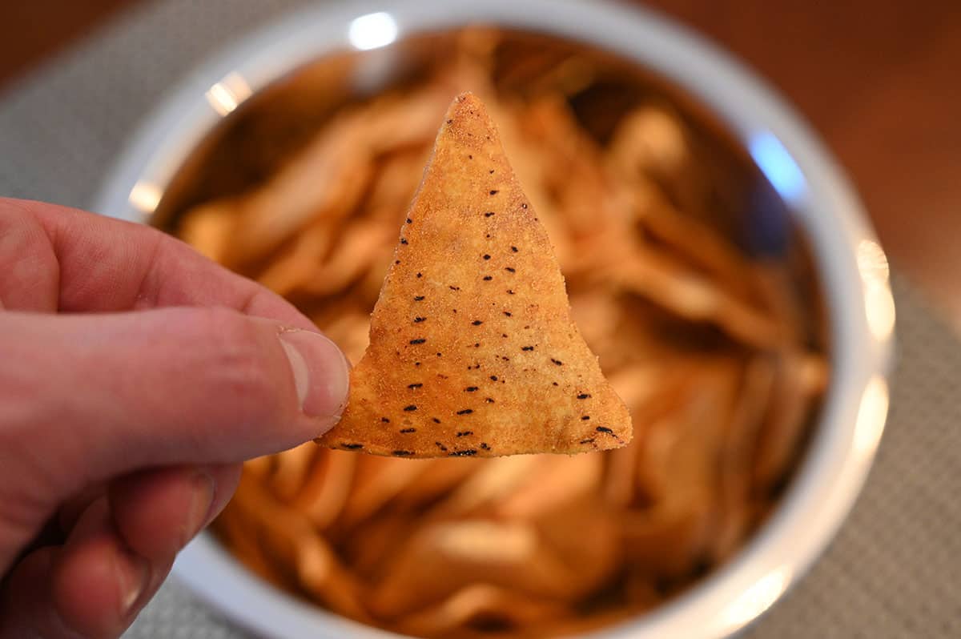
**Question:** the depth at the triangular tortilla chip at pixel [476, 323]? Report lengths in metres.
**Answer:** 0.21 m

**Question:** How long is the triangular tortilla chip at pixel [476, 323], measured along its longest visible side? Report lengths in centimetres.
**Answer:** 6 cm

